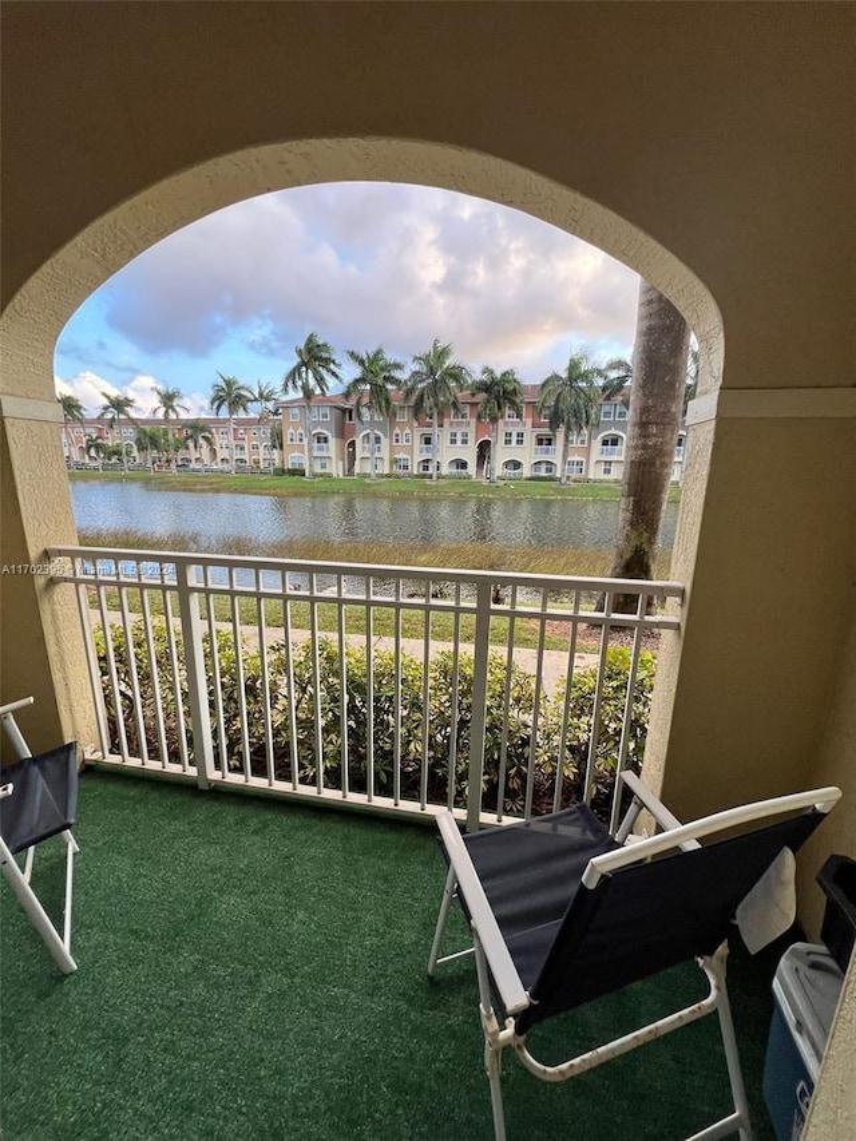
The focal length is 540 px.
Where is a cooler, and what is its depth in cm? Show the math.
Location: (799, 1033)
Opposite edges: (781, 1140), (813, 943)
Span in pixels = sqrt((813 - 781)^2 + (1140 - 943)^2) = 200 px
Actual span ≈ 40.8 cm
Depth = focal length * actual span / span in pixels = 540 * 40.8 / 200 = 110.2 cm
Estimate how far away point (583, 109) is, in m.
1.365
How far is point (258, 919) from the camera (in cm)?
152.9
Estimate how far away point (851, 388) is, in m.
1.368
